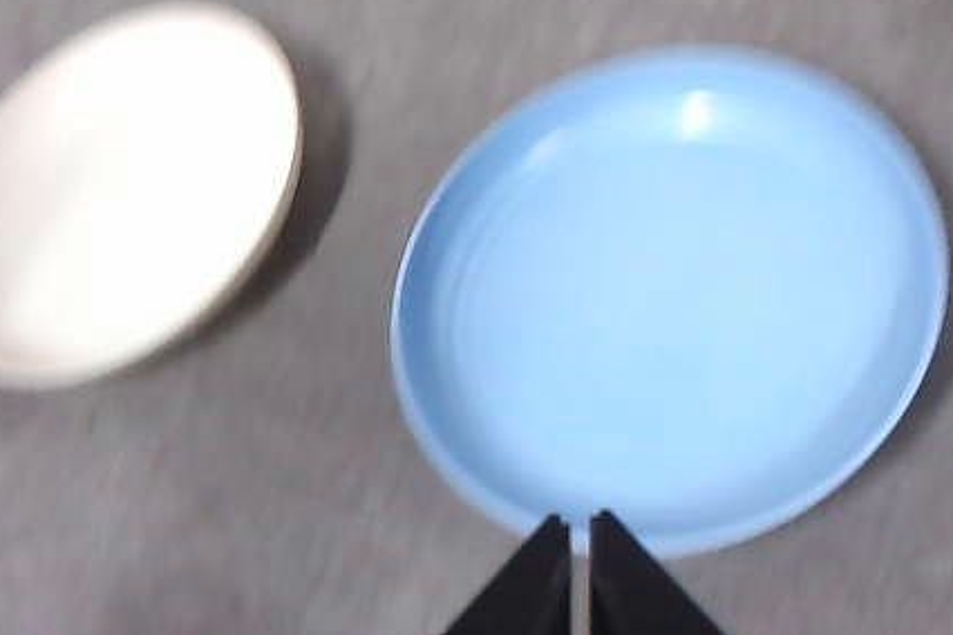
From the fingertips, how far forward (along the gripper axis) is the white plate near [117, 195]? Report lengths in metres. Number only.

0.372

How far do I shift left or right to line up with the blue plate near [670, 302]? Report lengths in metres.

right 0.035

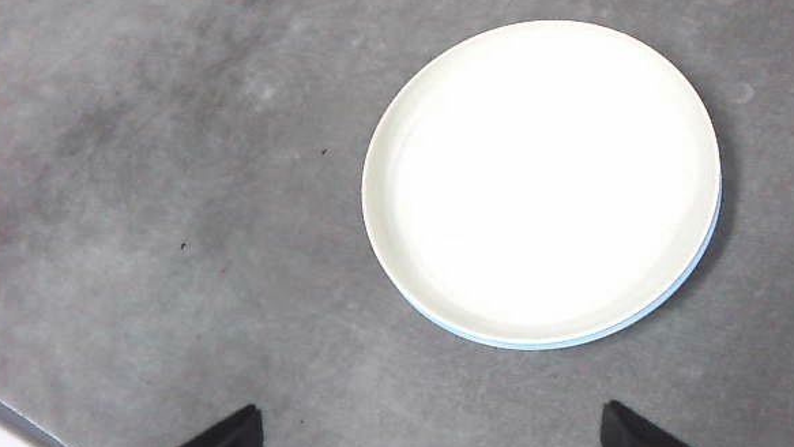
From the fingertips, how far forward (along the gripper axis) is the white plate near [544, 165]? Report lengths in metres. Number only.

0.282

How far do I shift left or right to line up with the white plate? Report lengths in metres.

right 0.071

